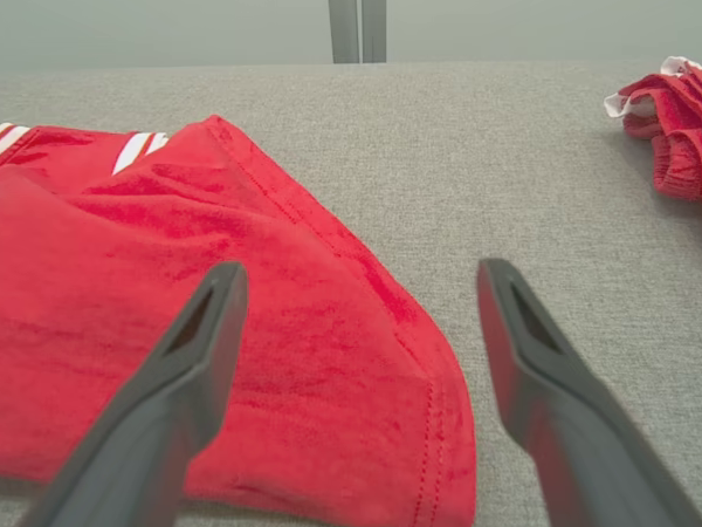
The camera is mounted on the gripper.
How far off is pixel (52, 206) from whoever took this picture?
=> 22.4 cm
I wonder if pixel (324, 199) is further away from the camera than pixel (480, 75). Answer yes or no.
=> no
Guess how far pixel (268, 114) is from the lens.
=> 39.5 cm
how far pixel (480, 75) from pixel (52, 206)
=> 33.8 cm
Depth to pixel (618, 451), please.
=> 7.1 cm
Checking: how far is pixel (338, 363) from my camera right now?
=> 19.9 cm
